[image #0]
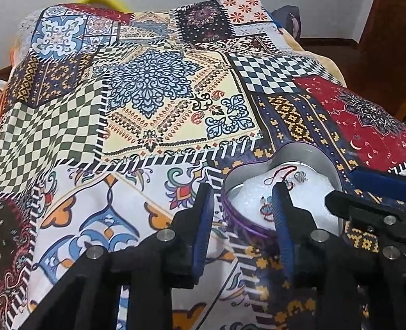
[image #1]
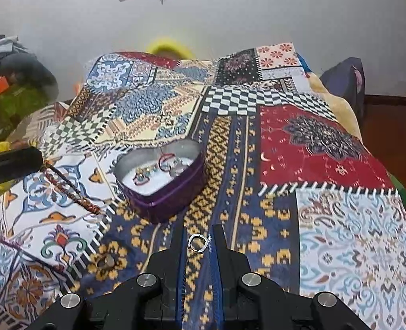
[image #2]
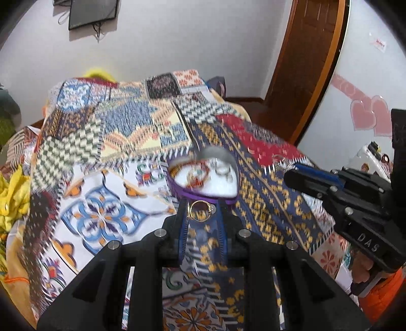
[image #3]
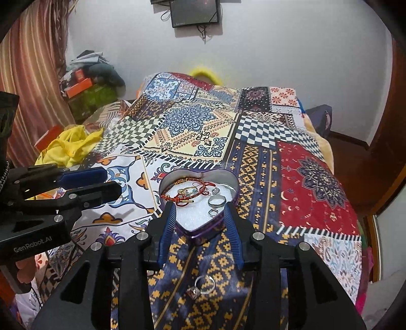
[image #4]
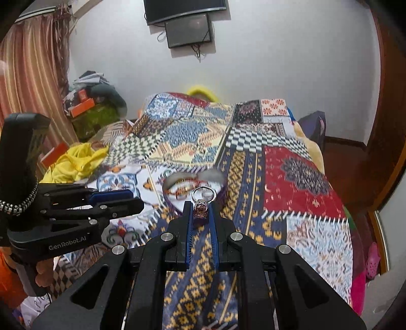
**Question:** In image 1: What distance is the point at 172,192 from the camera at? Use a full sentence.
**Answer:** In camera coordinates, the point at 172,192 has a depth of 21.9cm.

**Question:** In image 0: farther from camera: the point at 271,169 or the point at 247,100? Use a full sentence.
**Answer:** Looking at the point at 271,169 and the point at 247,100, the one further back is the point at 247,100.

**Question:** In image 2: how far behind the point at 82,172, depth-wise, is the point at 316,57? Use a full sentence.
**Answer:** From the camera, the point at 316,57 is more distant than the point at 82,172 by 88.1cm.

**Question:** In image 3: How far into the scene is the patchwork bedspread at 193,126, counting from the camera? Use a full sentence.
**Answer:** The patchwork bedspread at 193,126 lies at roughly 31.9cm from the camera.

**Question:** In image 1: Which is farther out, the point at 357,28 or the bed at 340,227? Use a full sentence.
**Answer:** As for the point at 357,28 and the bed at 340,227, the farther away is the point at 357,28.

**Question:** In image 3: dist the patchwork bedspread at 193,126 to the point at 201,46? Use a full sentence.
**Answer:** distance from the patchwork bedspread at 193,126 to the point at 201,46 is roughly 120.7cm

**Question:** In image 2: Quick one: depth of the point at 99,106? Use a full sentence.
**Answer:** The distance between the lens and the point at 99,106 is 40.6cm.

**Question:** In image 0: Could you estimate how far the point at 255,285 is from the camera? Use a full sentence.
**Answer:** The distance between the camera and the point at 255,285 comes out to 16.2cm.

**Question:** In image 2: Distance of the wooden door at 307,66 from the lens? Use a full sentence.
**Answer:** The wooden door at 307,66 has a depth from the camera of 121.9cm.

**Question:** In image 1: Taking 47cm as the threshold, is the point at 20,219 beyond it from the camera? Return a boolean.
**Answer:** false

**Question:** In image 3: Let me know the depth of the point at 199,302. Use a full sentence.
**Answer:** The point at 199,302 sits 11.3cm from the camera.

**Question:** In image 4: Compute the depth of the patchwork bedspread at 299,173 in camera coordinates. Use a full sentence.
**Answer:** The range from the camera to the patchwork bedspread at 299,173 is 24.7cm.

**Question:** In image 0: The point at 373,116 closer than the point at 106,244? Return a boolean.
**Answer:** false

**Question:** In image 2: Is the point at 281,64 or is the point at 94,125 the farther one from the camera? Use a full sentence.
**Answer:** Between the point at 281,64 and the point at 94,125, the object deeper in the scene is the point at 281,64.

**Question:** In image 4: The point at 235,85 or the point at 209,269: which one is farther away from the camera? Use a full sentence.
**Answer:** Between the point at 235,85 and the point at 209,269, the greater distance from the camera belongs to the point at 235,85.

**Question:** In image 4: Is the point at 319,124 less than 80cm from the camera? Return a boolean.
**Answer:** false

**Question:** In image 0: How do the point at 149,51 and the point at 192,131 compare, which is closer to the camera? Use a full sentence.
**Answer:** Of the point at 149,51 and the point at 192,131, the lower depth value goes to the point at 192,131.

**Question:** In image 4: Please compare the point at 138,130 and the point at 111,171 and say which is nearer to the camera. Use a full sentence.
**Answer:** Weighing the point at 138,130 against the point at 111,171 for camera distance, the nearer is the point at 111,171.

